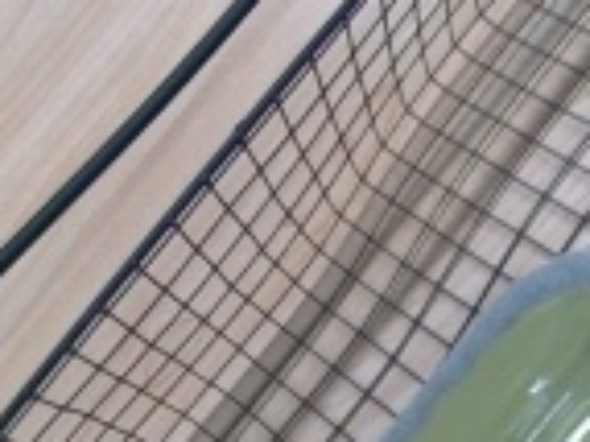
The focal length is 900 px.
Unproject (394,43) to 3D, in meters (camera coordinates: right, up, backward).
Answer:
(0.032, 0.058, -0.304)

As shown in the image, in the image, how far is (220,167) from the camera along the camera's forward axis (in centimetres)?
21.1

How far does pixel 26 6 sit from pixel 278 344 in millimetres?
193

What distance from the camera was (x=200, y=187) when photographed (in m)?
0.207

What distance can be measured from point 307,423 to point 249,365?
0.027m

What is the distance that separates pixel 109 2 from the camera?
357 mm

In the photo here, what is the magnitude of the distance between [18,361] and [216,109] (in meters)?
0.111

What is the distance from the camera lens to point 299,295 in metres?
0.276

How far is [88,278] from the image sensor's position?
0.305 m

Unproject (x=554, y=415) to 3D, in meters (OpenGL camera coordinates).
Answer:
(0.056, -0.042, -0.194)

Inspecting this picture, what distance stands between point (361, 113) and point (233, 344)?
8.6 cm

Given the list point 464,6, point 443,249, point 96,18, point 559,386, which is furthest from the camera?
point 96,18

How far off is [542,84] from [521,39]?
1.8 centimetres

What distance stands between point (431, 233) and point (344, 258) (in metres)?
0.027

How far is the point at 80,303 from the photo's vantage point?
0.989ft

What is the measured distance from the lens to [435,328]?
260mm

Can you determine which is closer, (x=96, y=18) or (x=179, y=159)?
(x=179, y=159)

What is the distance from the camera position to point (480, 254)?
0.869 ft

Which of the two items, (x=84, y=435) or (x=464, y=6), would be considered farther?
(x=464, y=6)

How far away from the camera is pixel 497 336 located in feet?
0.741

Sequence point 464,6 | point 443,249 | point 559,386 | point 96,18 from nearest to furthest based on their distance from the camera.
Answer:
point 559,386, point 443,249, point 464,6, point 96,18

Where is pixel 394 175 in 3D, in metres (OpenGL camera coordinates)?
(0.031, 0.014, -0.284)
